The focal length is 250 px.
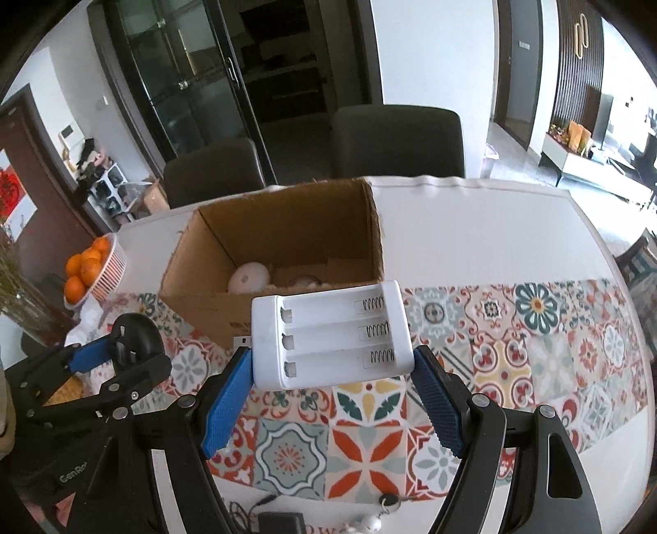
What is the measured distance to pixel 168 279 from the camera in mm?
240

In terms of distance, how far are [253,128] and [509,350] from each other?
157.0 centimetres

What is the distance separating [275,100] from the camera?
2.499m

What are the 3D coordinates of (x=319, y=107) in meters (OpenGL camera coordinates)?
(-0.161, 2.158, -2.574)

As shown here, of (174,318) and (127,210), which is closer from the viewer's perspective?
(174,318)

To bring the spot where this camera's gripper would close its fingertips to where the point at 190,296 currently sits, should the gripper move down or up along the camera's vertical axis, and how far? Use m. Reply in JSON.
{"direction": "up", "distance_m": 0.023}

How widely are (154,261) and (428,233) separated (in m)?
0.604

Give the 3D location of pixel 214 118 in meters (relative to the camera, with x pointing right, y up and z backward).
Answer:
(-0.723, 1.005, -1.185)

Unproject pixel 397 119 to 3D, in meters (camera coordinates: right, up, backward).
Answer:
(0.174, 0.437, -0.562)

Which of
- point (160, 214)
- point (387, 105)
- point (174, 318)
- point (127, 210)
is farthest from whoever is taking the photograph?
point (127, 210)

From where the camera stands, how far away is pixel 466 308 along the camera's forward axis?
12.66 inches

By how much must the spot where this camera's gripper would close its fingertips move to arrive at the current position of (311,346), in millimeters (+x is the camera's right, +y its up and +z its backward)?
(-11, 7, 13)

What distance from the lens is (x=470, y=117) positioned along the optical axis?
992mm

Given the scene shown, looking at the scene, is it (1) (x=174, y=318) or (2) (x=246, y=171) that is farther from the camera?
(2) (x=246, y=171)

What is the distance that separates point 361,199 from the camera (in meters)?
0.290

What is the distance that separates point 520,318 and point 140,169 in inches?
84.31

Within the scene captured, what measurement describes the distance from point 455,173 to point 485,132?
86.4 cm

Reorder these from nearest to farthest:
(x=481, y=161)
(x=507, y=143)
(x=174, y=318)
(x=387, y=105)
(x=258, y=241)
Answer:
(x=258, y=241) < (x=174, y=318) < (x=387, y=105) < (x=481, y=161) < (x=507, y=143)

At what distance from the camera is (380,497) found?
0.200 m

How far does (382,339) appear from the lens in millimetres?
114

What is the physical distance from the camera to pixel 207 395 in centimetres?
7.6

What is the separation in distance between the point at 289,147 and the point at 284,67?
1.174 meters

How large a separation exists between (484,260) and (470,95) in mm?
1153

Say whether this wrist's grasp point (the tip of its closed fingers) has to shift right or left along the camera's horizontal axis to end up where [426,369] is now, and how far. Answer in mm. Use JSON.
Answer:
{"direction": "right", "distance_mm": 37}

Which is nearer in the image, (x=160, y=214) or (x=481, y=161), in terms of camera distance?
(x=160, y=214)

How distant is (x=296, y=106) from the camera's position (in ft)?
8.424

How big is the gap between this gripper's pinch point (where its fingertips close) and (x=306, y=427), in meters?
0.198
